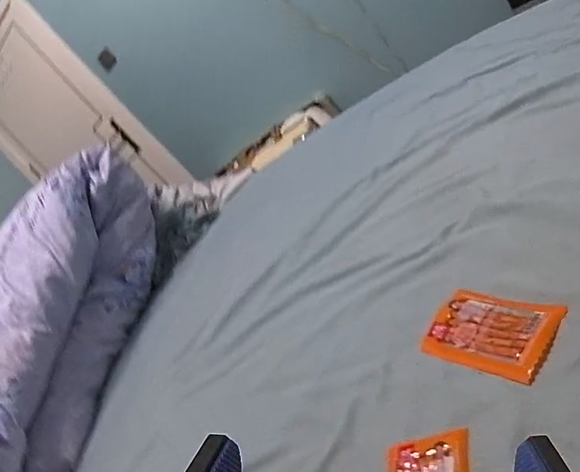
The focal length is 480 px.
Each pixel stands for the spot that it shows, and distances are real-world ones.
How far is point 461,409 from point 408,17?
1.718m

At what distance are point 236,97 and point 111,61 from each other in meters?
0.730

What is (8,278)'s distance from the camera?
2.847 feet

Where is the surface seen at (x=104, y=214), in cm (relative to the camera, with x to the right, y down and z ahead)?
(-42.2, -5.9, 106.4)

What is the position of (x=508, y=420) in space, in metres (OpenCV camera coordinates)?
(0.127, 0.107, 0.253)

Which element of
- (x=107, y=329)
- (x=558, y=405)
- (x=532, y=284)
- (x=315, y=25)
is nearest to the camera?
(x=558, y=405)

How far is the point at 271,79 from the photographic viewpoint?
2044mm

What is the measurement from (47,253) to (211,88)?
1.438 metres

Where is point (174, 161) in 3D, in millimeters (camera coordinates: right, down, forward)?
(-592, -389, 2448)

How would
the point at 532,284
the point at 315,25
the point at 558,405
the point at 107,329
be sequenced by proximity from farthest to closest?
the point at 315,25 → the point at 107,329 → the point at 532,284 → the point at 558,405

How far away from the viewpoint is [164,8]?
79.60 inches

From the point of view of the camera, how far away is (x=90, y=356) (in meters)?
0.924

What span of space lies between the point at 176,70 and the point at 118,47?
0.361m

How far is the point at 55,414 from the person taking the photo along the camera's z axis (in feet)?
2.656

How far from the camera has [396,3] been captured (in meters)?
1.686

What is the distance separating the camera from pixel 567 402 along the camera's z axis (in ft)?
0.745

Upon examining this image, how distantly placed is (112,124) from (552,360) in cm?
254.5

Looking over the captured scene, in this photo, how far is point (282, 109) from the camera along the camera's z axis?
2.107 meters

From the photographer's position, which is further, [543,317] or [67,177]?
[67,177]

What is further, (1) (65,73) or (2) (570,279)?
(1) (65,73)

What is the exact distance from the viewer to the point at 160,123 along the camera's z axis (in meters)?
2.363

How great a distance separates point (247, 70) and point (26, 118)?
4.959 feet

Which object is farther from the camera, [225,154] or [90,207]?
[225,154]
